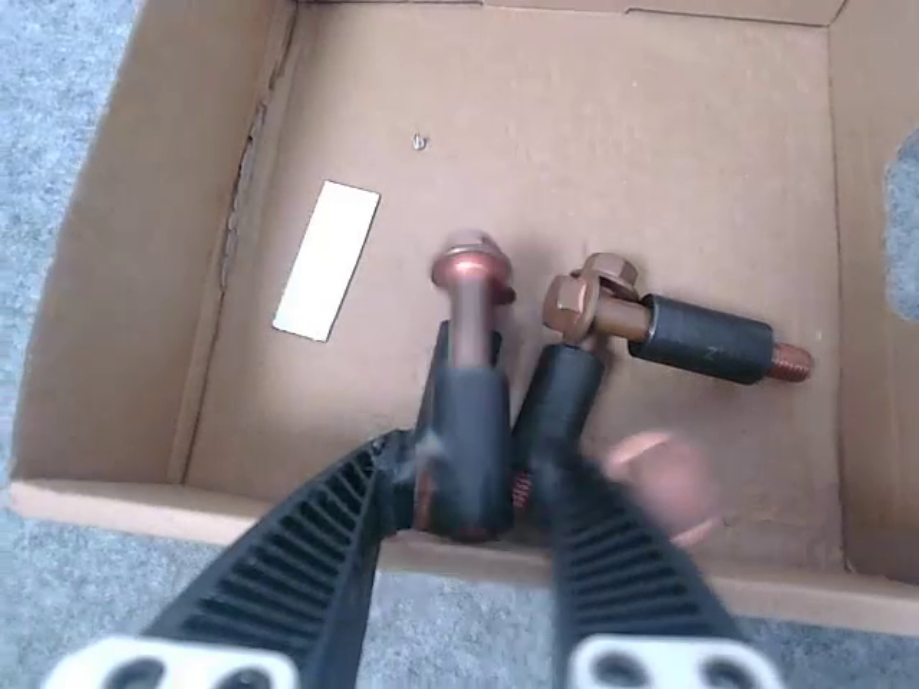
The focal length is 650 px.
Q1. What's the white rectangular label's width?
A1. Approx. 1.9 cm.

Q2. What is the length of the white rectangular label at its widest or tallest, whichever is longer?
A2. Approx. 5.0 cm.

